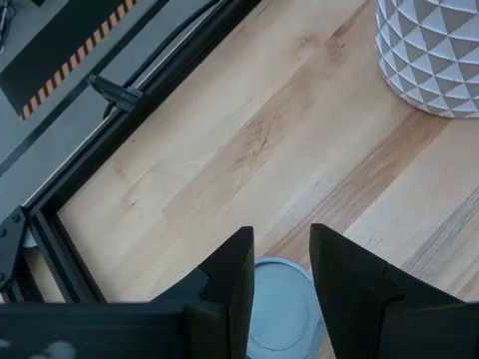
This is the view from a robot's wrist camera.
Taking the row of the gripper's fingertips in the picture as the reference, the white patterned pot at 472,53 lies above it.
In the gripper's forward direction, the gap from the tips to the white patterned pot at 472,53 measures 9.4cm.
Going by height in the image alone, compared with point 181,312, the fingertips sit higher.
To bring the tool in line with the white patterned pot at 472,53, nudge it right.
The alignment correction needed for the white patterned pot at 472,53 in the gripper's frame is 11.2cm right and 6.3cm up.
